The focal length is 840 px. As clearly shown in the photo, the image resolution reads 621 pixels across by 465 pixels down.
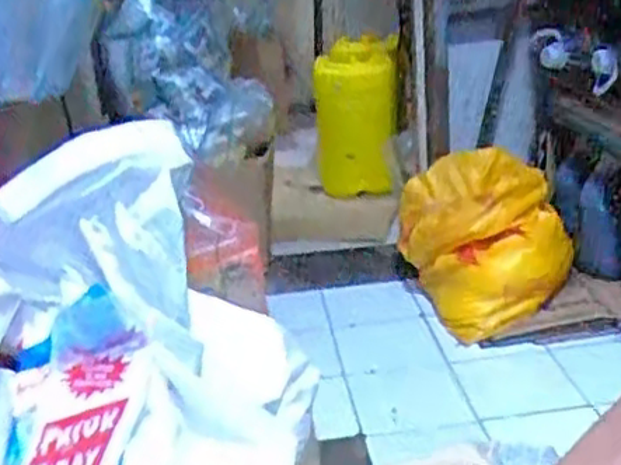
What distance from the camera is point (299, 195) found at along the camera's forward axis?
253.7cm

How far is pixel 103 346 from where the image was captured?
73.0 cm

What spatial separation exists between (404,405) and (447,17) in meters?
0.735

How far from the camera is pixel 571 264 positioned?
1.760 metres

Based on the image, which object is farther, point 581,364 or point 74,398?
point 581,364

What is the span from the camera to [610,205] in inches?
63.98

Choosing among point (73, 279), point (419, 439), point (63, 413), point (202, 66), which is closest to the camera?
point (63, 413)

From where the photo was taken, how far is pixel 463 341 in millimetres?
1693

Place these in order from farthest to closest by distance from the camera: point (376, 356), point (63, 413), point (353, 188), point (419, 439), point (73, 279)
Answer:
point (353, 188) → point (376, 356) → point (419, 439) → point (73, 279) → point (63, 413)

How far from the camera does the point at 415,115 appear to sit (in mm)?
2011

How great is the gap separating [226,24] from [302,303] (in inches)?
25.10

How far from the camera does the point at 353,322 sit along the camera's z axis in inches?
66.61

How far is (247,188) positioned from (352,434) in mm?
697

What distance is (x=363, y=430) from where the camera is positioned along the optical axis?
56.04 inches

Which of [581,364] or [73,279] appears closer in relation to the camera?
[73,279]

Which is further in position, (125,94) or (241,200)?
(241,200)

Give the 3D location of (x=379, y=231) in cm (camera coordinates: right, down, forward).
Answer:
(21.9, -0.2, 267.8)

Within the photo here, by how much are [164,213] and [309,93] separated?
1.600m

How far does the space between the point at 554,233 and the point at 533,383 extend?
306 mm

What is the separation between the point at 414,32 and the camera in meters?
1.773

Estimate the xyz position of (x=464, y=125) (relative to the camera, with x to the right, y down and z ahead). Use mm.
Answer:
(360, -251, 1954)

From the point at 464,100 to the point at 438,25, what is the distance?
0.235 m

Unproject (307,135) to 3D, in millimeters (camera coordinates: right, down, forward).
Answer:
(-8, -271, 2339)
